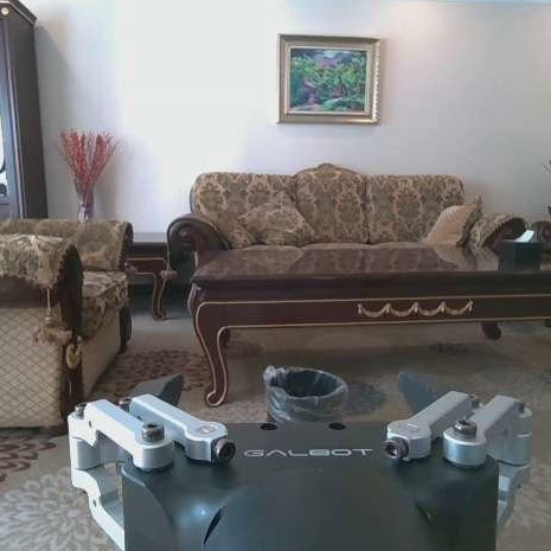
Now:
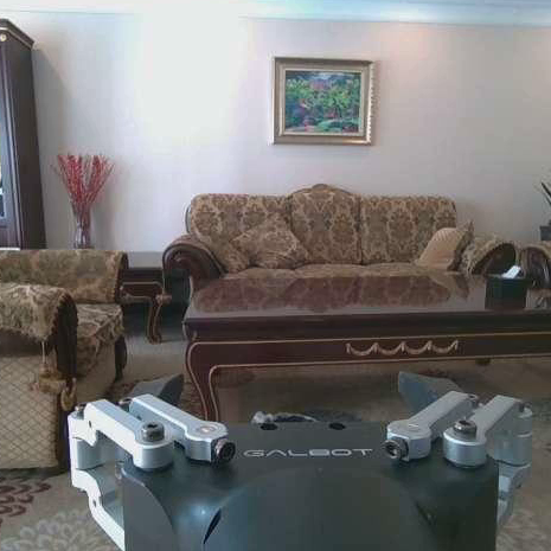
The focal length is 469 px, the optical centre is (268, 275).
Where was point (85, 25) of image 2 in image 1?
[88, 2]
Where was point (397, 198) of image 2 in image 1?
[404, 177]
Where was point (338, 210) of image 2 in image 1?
[344, 189]
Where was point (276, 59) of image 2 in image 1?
[282, 37]
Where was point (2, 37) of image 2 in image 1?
[4, 10]
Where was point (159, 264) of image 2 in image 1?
[163, 240]
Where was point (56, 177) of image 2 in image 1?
[59, 156]
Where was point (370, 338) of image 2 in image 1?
[381, 299]
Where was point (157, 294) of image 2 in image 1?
[161, 270]
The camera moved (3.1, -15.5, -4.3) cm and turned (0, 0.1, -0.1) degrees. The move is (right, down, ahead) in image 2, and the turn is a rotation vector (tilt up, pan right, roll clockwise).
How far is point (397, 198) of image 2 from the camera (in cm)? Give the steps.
Same point in image 1: (404, 177)
Lens distortion: small
With the camera's turn undone = (404, 177) rotated by (0, -0.1, 0.1) degrees = (403, 177)
Disparity in y = 177 - 198 = -21 px
Pixels from centre = 177 - 275 = -98 px
Depth = (focal length × move down - pixels from centre × move ahead) / disparity = (469 × (-15.5) - (-98) × (-4.3)) / (-21) = (-7269.5 - 421.4) / (-21) = -7690.9 / (-21) = 366.2 cm
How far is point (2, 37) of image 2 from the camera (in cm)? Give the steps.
Same point in image 1: (4, 10)
Lens distortion: small
With the camera's turn undone = (4, 10) rotated by (0, -0.1, 0.1) degrees = (3, 9)
Disparity in y = 9 - 37 = -28 px
Pixels from centre = 9 - 275 = -266 px
Depth = (focal length × move down - pixels from centre × move ahead) / disparity = (469 × (-15.5) - (-266) × (-4.3)) / (-28) = (-7269.5 - 1143.8) / (-28) = -8413.3 / (-28) = 300.5 cm
